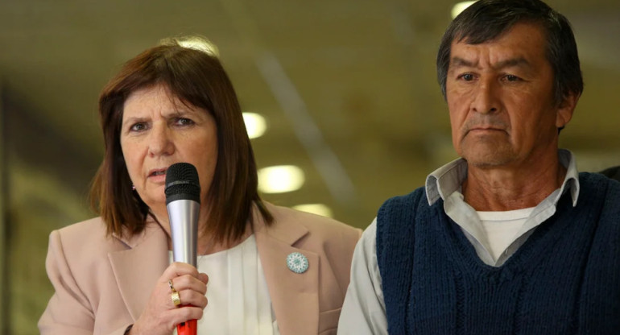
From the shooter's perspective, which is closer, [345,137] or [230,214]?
[230,214]

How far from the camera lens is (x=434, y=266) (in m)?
4.68

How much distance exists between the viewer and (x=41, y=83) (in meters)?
11.4

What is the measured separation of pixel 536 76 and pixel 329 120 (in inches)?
289

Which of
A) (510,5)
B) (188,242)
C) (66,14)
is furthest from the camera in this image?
(66,14)

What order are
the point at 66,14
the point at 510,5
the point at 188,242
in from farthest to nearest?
the point at 66,14 > the point at 510,5 > the point at 188,242

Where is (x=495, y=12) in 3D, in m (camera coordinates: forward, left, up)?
(4.83, -0.48, 0.40)

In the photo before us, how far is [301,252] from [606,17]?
5665 millimetres

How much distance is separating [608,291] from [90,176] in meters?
8.00

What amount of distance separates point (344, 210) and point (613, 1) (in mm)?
2993

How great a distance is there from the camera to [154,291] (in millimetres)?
4208

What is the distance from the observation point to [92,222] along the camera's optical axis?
551cm

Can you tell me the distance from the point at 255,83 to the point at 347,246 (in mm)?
6286

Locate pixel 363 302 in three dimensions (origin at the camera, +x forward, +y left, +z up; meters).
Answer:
(4.84, -0.14, -0.35)

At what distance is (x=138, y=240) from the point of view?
17.5 feet

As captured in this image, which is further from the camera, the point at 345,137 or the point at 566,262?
the point at 345,137

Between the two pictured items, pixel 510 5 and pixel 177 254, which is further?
pixel 510 5

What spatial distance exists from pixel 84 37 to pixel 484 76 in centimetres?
654

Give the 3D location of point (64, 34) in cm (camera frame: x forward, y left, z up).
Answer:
(1094, 145, 78)

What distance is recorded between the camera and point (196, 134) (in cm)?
521

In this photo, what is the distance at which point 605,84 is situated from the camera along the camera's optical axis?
11.4 m

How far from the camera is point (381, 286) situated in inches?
190

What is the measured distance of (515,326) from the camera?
4.42 meters
